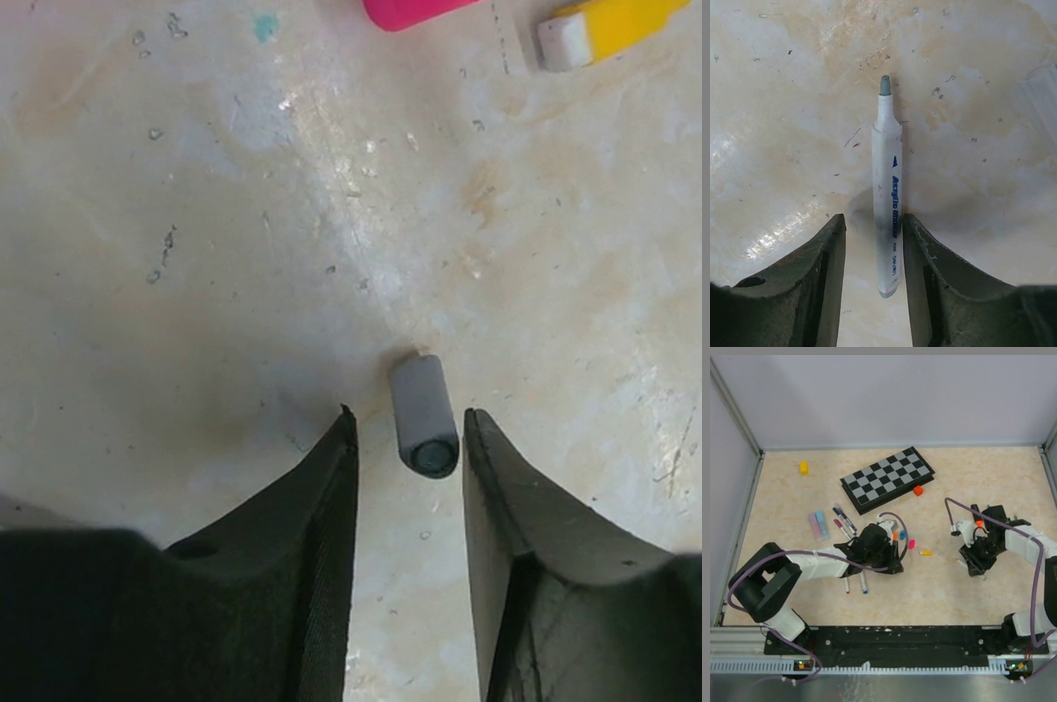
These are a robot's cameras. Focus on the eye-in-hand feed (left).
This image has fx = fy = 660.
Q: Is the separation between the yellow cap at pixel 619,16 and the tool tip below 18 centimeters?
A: Yes
